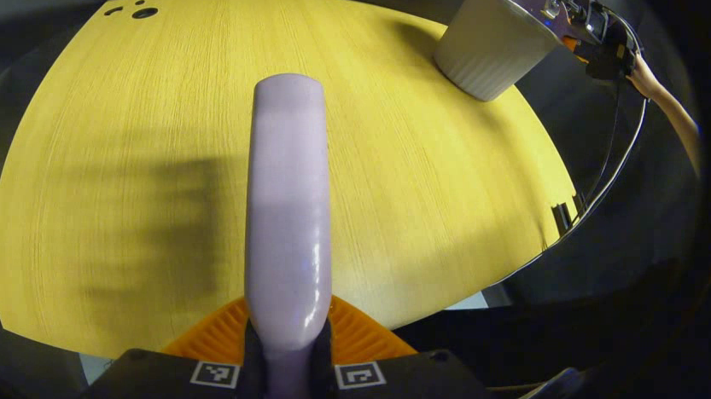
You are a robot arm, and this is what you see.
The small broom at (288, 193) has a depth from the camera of 0.112 m.
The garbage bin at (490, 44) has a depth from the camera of 0.345 m.
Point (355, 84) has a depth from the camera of 0.356 m.
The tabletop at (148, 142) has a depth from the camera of 0.216 m.
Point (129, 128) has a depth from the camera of 0.211 m.
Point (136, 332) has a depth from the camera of 0.153 m.
